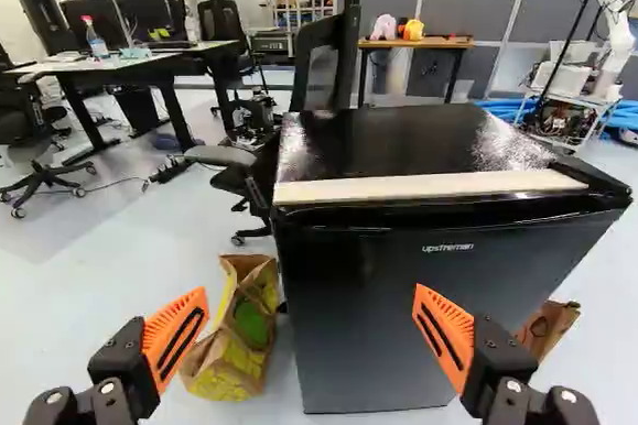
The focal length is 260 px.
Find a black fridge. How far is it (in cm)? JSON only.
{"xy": [369, 328], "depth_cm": 48.9}
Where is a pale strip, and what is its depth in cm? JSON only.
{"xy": [429, 187], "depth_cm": 34.7}
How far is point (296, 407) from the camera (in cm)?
85.2
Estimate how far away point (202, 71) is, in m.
1.939
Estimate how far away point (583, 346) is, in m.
0.947
